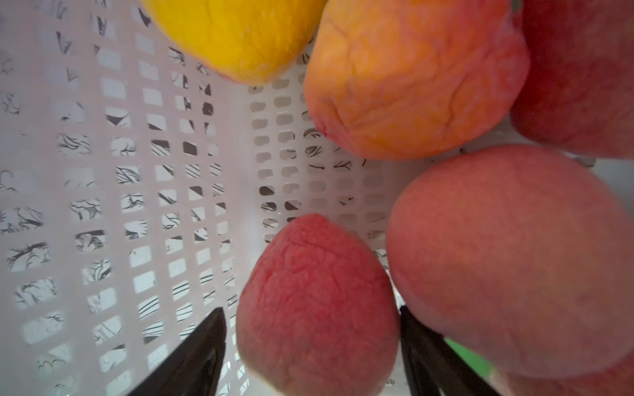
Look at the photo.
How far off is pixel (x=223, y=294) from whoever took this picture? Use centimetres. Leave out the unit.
12.6
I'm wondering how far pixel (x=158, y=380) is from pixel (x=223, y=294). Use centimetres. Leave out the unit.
6.5
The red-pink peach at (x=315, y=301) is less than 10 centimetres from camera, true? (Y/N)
Y
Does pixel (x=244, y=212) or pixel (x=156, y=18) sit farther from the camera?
pixel (x=244, y=212)
